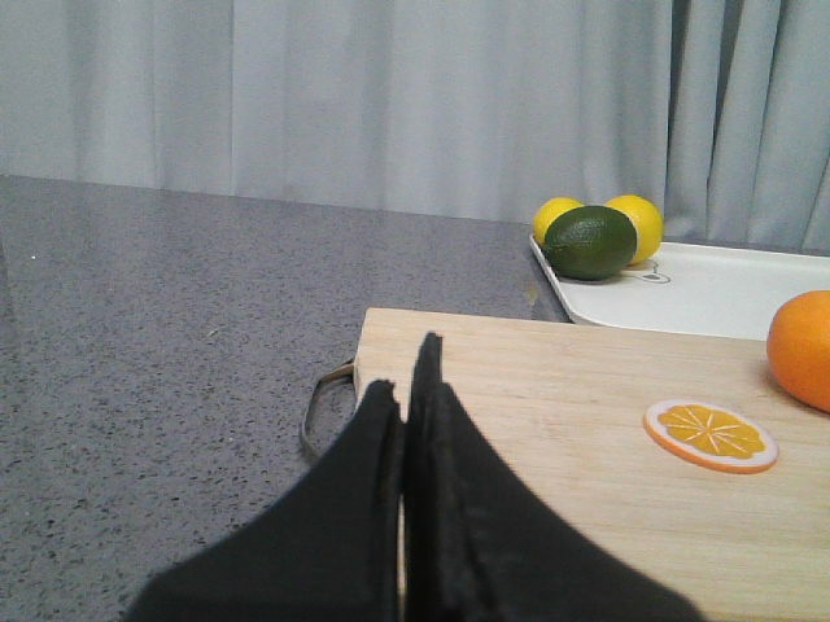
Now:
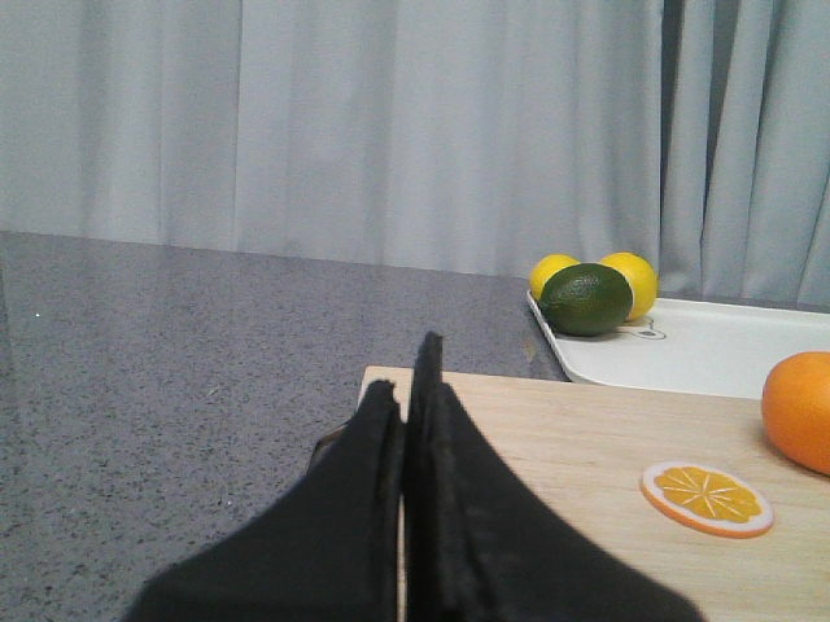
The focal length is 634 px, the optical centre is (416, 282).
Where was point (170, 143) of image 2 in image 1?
[163, 82]
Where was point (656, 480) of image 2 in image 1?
[660, 417]
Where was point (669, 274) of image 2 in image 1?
[675, 217]
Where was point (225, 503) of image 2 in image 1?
[226, 440]
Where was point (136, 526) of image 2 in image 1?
[138, 462]
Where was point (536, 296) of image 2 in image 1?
[539, 239]
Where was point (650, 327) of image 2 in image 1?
[654, 271]
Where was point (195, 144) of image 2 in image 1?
[189, 83]
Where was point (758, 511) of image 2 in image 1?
[761, 447]
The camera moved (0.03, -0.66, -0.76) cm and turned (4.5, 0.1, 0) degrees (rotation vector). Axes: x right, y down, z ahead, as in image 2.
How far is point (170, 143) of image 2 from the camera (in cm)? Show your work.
In image 1: (163, 82)
Lens distortion: small
With the camera's turn undone = (163, 82) rotated by (-4.5, -0.1, 0) degrees = (167, 135)
Shift in y = 135 − 143 = -8 px, too small to triangulate
Depth ≈ 75.6 cm
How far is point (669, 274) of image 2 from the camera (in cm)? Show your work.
In image 1: (675, 217)
Lens distortion: small
With the camera's turn undone = (675, 217) rotated by (-4.5, -0.1, 0) degrees = (672, 267)
Shift in y = 267 − 274 = -7 px, too small to triangulate
Depth ≈ 79.6 cm
